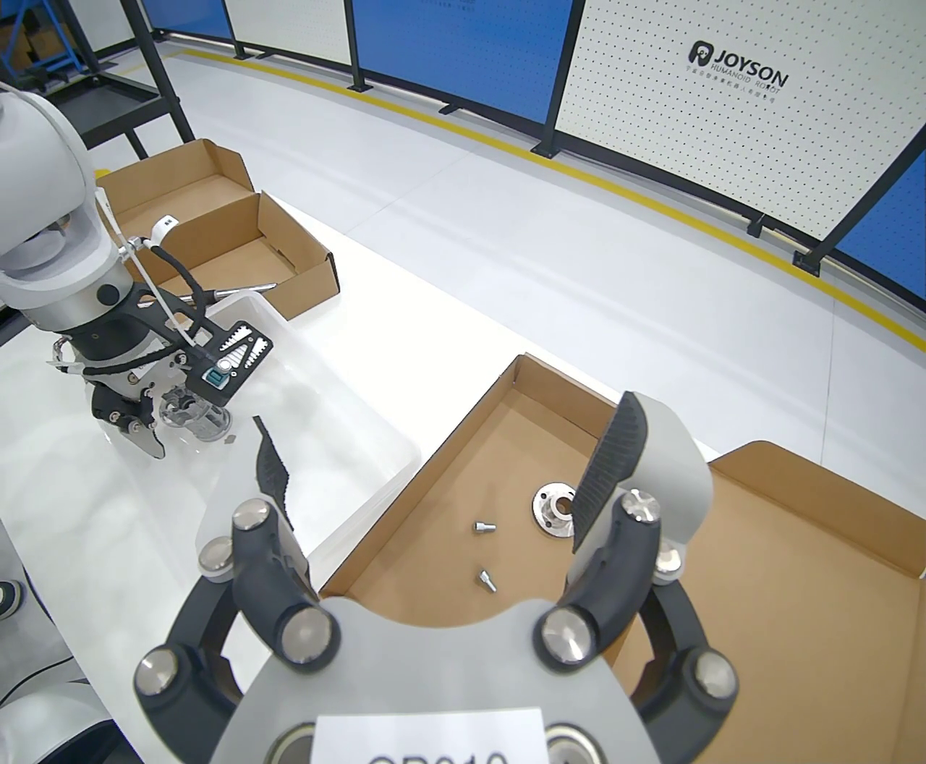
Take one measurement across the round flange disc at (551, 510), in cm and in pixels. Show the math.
True size ≈ 5.1 cm
Endpoints: (551, 536), (553, 482)
Size in the image = √((553 − 551)² + (536 − 482)²) = 54 px
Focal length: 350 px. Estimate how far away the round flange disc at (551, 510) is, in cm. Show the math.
Distance from the camera = focal length × true size / size in the image = 350 × 5.1 / 54 = 33.1 cm
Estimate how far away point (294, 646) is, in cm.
5.1
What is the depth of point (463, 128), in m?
1.661
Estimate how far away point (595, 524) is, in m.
0.084
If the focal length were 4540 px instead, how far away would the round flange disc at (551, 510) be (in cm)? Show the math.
Distance from the camera = focal length × true size / size in the image = 4540 × 5.1 / 54 = 428.8 cm
